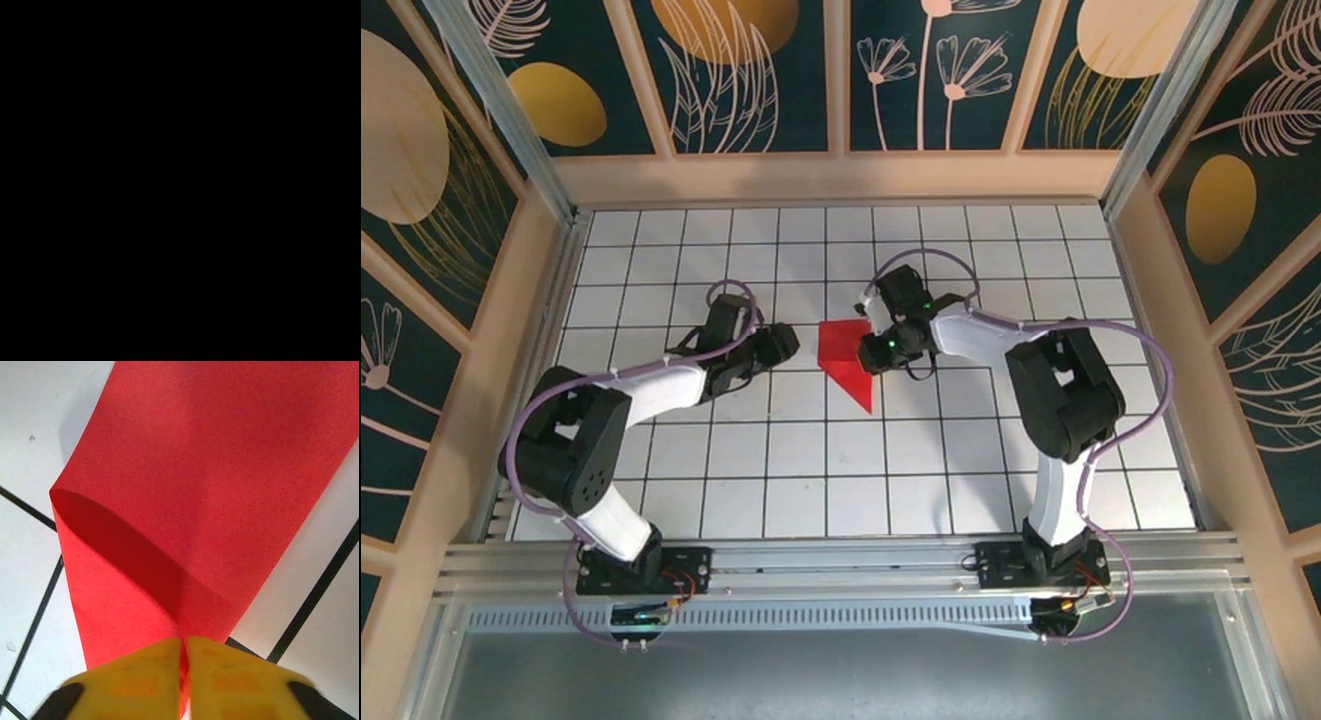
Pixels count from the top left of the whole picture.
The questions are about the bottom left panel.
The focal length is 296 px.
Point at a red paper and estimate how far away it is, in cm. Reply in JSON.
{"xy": [222, 480], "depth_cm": 11.1}
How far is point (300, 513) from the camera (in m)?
0.103
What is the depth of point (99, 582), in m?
0.130
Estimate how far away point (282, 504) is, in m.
0.105
